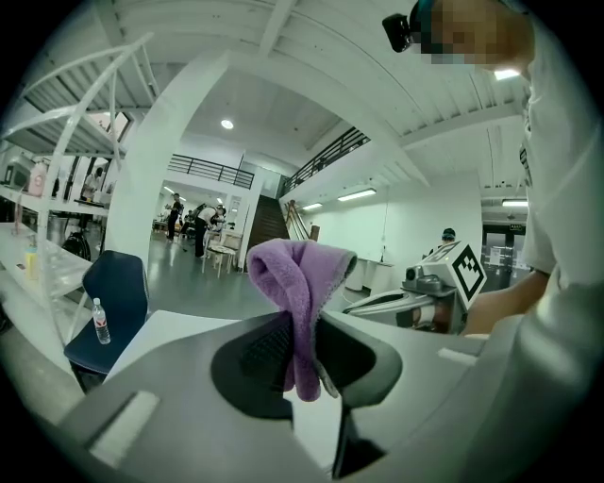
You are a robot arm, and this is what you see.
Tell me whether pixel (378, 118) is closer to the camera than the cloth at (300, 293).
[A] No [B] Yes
[A]
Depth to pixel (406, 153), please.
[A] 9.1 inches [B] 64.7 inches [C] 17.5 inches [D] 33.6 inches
[B]
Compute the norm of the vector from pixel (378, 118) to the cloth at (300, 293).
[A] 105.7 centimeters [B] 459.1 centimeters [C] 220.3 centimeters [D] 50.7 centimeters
[C]
